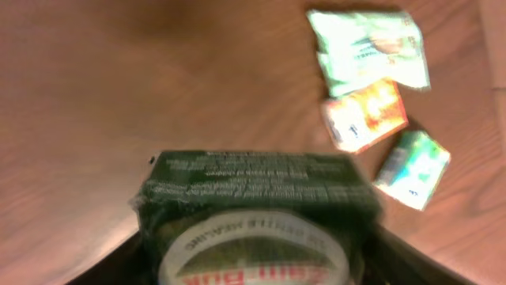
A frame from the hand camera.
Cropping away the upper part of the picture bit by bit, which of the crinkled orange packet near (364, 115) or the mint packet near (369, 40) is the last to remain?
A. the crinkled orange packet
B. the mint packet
A
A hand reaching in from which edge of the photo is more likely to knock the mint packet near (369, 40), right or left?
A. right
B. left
A
